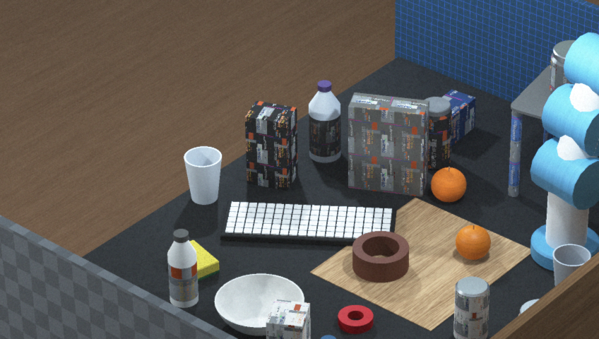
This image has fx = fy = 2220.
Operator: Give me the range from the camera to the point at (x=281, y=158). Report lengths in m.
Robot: 4.73
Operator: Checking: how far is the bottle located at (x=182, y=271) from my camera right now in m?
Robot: 4.38
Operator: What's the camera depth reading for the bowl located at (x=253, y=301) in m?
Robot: 4.42
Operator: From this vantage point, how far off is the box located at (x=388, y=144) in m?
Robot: 4.69
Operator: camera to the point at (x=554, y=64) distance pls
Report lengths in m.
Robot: 4.61
